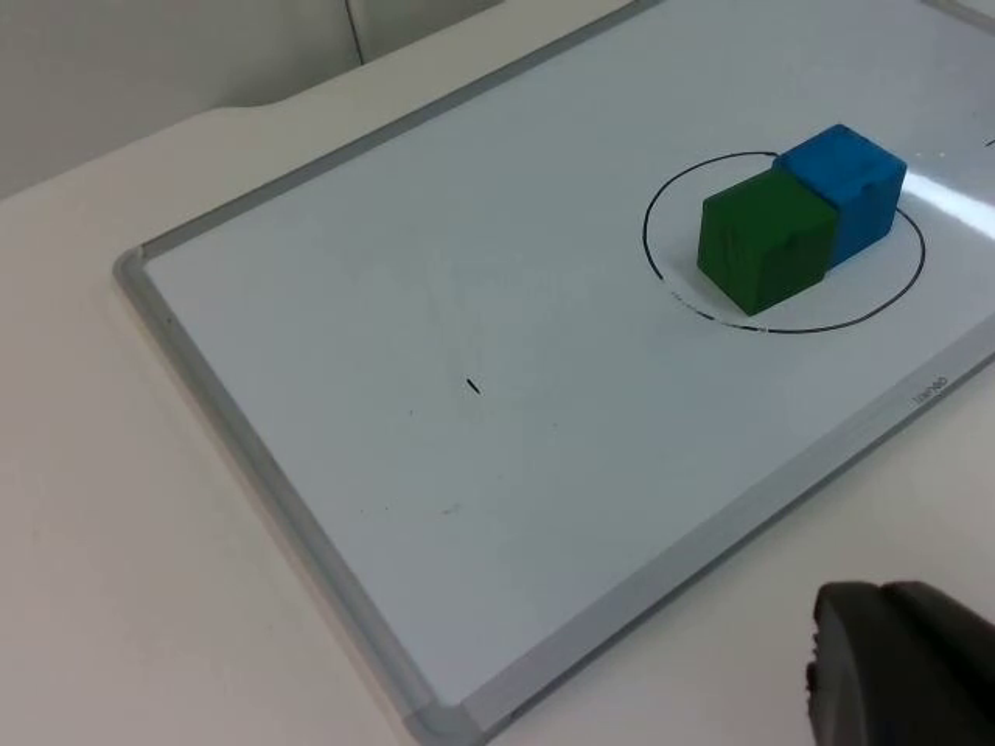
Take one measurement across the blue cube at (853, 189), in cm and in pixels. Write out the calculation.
Real span ≈ 6.8 cm
Edge pixels: (821, 132), (881, 238)
Span in pixels = √((881 - 821)² + (238 - 132)²) = 122 px
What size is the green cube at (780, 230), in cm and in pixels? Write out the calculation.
Real span ≈ 7.3 cm
Edge pixels: (704, 270), (830, 206)
Span in pixels = √((830 - 704)² + (270 - 206)²) = 141 px
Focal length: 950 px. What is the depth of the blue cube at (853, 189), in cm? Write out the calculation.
Depth = focal length × real span / span in pixels = 950 × 6.8 / 122 = 53.0 cm
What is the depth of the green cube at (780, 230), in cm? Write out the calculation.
Depth = focal length × real span / span in pixels = 950 × 7.3 / 141 = 49.2 cm
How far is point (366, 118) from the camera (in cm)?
68.7
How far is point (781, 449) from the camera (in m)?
0.459
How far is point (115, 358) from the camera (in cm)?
55.4
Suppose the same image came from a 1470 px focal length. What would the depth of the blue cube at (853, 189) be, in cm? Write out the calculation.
Depth = focal length × real span / span in pixels = 1470 × 6.8 / 122 = 81.9 cm
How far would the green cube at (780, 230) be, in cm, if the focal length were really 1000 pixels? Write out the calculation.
Depth = focal length × real span / span in pixels = 1000 × 7.3 / 141 = 51.8 cm
